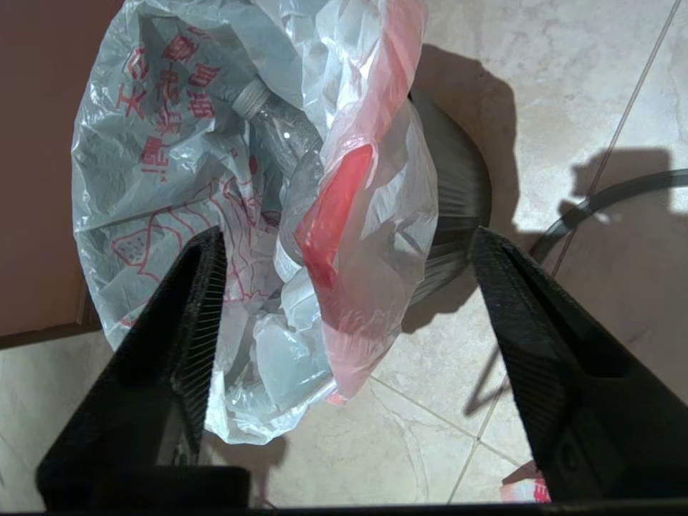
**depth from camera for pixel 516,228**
Around 17.5 in.

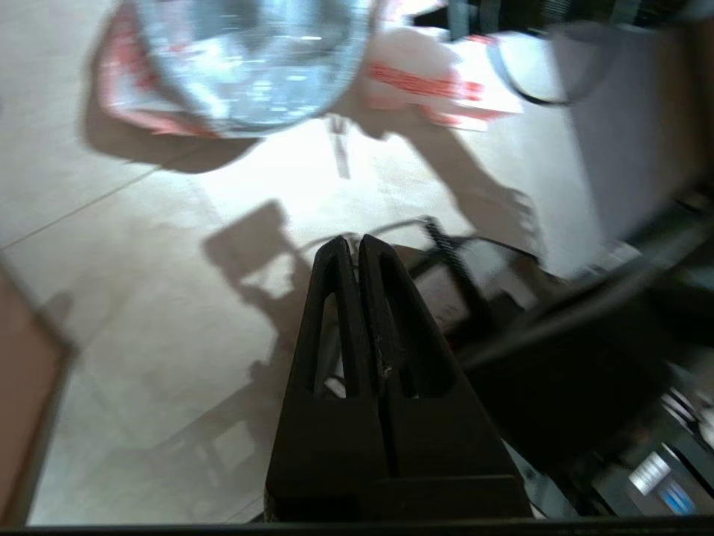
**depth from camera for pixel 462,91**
Around 35.6 in.

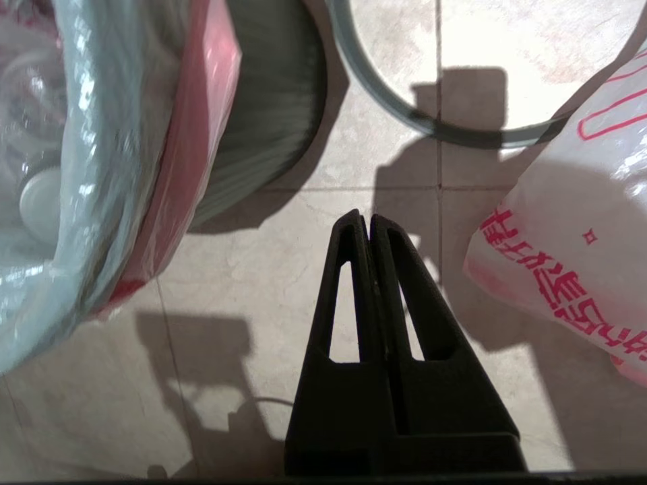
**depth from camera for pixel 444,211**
Around 14.5 in.

